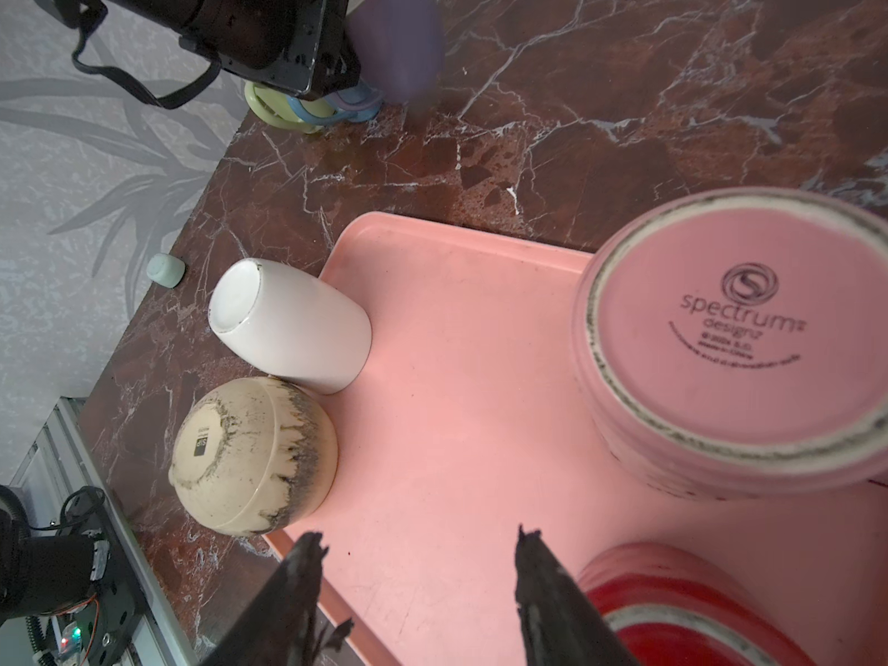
If a marble started at the white cup and rolled straight toward the left edge of the photo, would it cross the photo's centre line?
No.
Does the right half of the photo contain less or more of the white cup than the left half?
Less.
